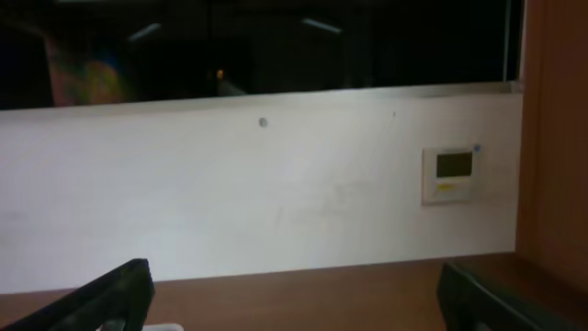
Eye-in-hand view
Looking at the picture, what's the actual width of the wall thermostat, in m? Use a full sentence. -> From the image, the width of the wall thermostat is estimated at 0.128 metres.
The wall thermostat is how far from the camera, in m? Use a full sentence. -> The wall thermostat has a depth from the camera of 0.649 metres.
